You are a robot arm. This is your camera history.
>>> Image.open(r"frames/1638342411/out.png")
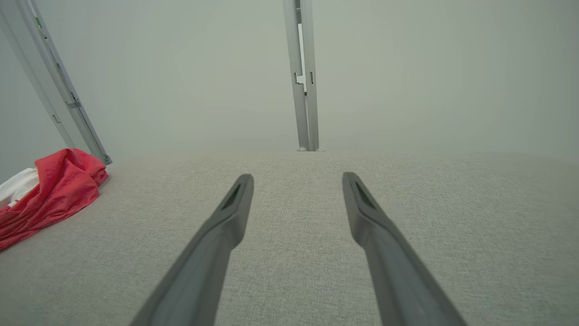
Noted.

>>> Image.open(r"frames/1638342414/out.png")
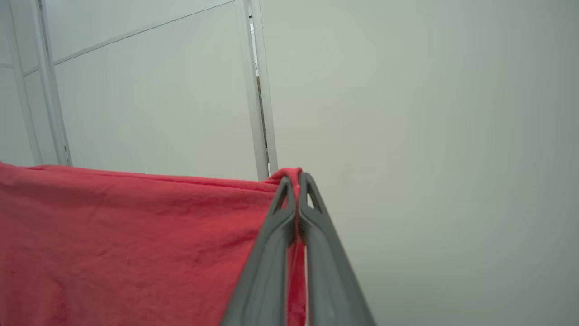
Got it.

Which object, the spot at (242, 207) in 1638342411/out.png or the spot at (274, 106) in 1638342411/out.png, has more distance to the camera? spot at (274, 106) in 1638342411/out.png
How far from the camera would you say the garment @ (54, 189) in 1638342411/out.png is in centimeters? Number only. 36.7
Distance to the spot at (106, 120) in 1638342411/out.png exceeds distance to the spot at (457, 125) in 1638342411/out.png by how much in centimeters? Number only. 33.5
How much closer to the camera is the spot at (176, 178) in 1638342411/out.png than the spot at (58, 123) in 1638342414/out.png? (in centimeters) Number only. 51.9
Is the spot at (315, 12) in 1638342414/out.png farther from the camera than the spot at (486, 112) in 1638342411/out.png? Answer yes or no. No
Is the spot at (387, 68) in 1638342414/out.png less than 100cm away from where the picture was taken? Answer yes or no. Yes
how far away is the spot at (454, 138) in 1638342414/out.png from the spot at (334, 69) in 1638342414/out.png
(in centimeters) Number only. 34.1
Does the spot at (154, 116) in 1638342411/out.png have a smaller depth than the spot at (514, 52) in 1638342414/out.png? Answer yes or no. No
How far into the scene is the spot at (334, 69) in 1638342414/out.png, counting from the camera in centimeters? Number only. 58.7
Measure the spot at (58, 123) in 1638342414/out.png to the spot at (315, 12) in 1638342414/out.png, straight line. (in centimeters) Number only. 120.1
